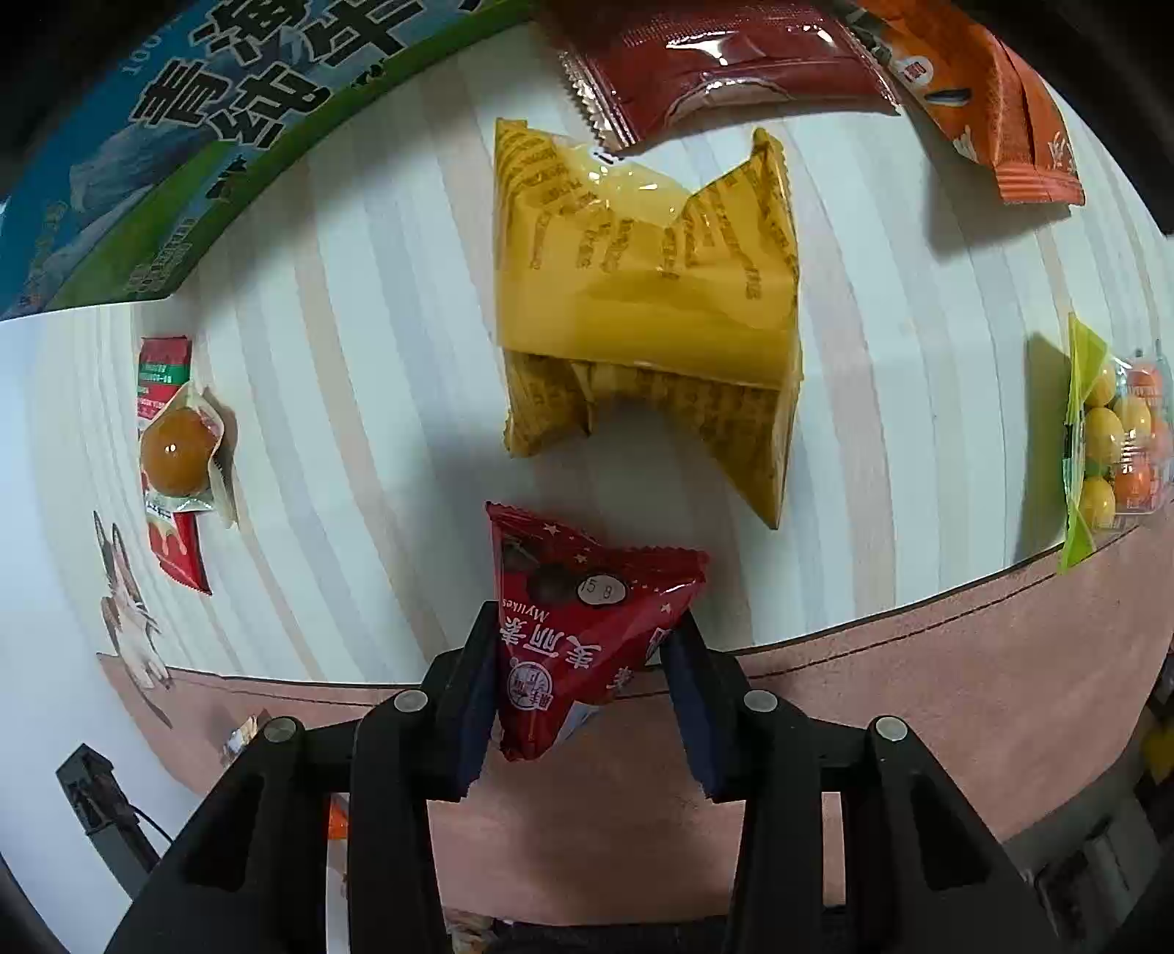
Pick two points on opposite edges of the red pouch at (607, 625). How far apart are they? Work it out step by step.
Physical size ≈ 4.2 cm
Opposite edges: (499, 632), (677, 621)
Size in the image = √((677 - 499)² + (632 - 621)²) = 178 px
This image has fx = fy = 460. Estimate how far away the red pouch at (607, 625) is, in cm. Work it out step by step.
Depth = focal length × physical size / size in the image = 460 × 4.2 / 178 = 10.9 cm
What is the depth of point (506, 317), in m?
0.076
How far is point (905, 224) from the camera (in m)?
0.085
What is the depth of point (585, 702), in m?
0.101
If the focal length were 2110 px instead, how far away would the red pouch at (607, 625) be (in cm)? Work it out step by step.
Depth = focal length × physical size / size in the image = 2110 × 4.2 / 178 = 49.8 cm
